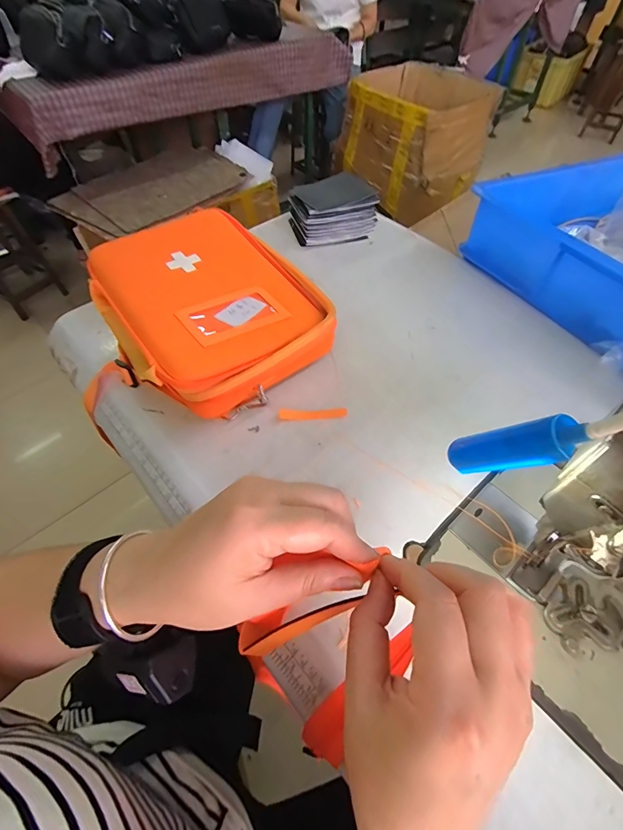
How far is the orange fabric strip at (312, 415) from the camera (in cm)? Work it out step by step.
Opposite edges: (277, 415), (347, 414)
Real size: about 7.2 cm
Apparent size = sqrt((347 - 277)^2 + (415 - 414)^2) = 70 px
Focal length: about 390 px
Depth = focal length * real size / apparent size = 390 * 7.2 / 70 = 40.1 cm
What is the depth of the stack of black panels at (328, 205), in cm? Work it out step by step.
Opposite edges: (288, 199), (379, 199)
Real size: about 13.9 cm
Apparent size = 379 - 288 = 91 px
Depth = focal length * real size / apparent size = 390 * 13.9 / 91 = 59.6 cm
